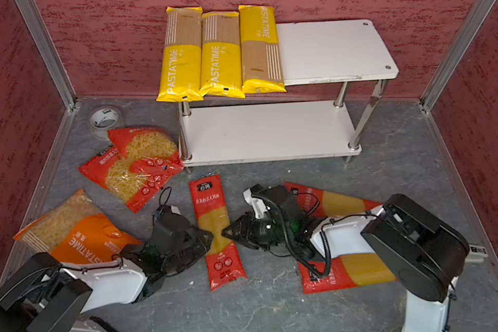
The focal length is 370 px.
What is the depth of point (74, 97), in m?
1.256
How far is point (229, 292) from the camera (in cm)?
85.2
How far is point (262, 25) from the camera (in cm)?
87.5
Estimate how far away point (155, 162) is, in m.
0.961
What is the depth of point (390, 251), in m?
0.507
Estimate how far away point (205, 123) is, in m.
1.102
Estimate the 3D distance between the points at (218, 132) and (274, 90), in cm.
35.0
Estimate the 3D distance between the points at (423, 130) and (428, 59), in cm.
22.0
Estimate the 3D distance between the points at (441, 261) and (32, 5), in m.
1.075
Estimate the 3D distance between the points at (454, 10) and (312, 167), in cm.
57.6
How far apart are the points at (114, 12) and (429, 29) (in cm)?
88.5
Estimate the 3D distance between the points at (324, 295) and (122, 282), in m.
0.480
